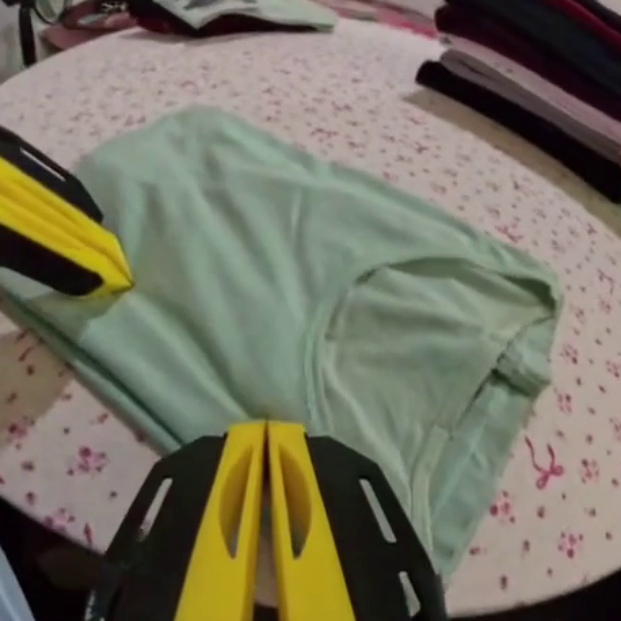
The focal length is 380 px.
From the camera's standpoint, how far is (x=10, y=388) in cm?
17.3

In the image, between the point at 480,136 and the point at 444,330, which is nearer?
the point at 444,330

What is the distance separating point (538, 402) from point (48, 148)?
1.648 ft

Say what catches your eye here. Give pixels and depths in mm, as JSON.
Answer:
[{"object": "shirt", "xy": [286, 285], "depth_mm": 234}]

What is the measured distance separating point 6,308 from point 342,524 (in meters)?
0.256

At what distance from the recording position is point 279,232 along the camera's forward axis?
0.868ft

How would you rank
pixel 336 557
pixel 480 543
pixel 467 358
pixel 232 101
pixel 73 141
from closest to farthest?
pixel 336 557, pixel 480 543, pixel 467 358, pixel 73 141, pixel 232 101

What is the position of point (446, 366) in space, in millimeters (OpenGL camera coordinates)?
(77, -28, -210)

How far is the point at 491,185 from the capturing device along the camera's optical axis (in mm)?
384

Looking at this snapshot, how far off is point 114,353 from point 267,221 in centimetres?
13.9

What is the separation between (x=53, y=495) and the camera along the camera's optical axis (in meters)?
0.141

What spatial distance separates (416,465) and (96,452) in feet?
0.526

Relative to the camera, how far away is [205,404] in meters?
0.177

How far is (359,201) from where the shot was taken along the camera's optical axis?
0.961 ft

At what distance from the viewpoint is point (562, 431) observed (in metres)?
0.206

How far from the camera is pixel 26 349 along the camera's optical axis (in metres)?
0.191

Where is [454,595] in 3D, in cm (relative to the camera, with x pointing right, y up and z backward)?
(7.4, -12.6, -13.8)

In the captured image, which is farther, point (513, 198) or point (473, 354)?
point (513, 198)
